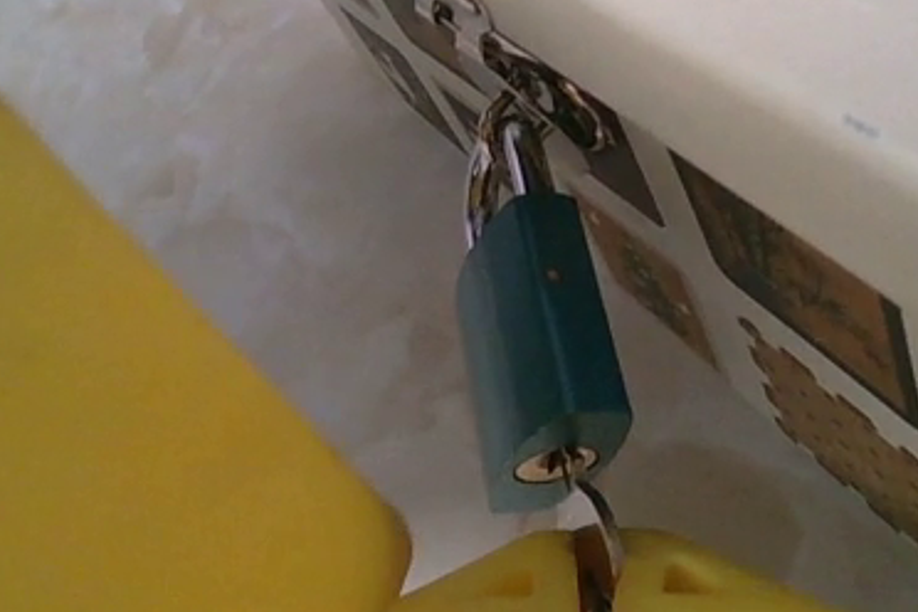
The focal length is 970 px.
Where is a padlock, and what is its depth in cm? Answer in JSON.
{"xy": [554, 408], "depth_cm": 8.6}
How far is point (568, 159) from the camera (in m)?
0.112
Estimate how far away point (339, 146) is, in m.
0.207
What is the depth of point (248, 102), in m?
0.232
